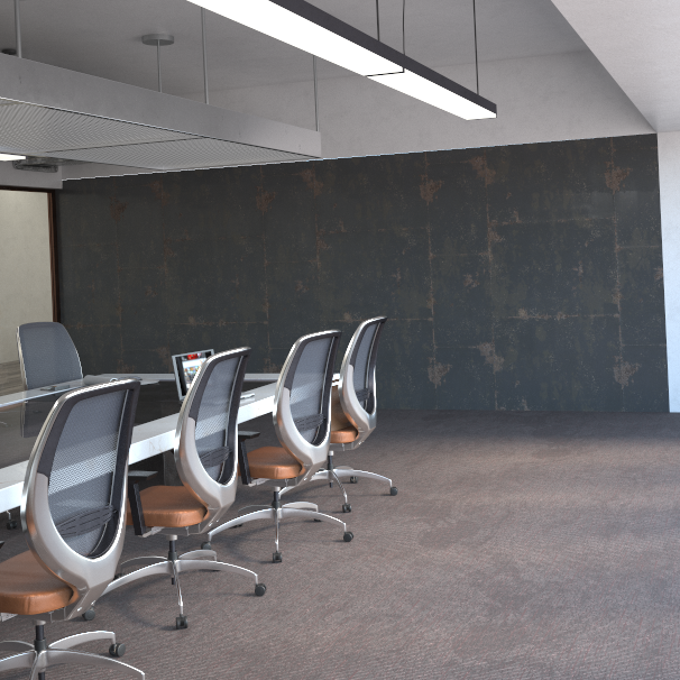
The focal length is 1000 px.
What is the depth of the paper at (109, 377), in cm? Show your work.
Edge pixels: (82, 378), (168, 378)
Real size ≈ 58.9 cm
Apparent size = 168 − 82 = 86 px
Depth = focal length × real size ÷ apparent size = 1000 × 58.9 ÷ 86 = 684.9 cm
